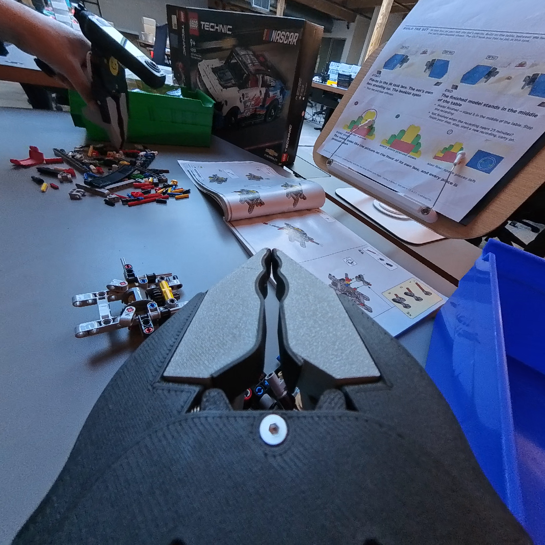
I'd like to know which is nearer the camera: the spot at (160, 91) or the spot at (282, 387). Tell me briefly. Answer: Going with the spot at (282, 387).
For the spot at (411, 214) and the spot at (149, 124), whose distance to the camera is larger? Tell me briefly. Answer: My answer is the spot at (149, 124).
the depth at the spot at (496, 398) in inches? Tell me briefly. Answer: The camera is 4.0 inches from the spot at (496, 398).
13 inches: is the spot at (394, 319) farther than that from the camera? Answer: nope
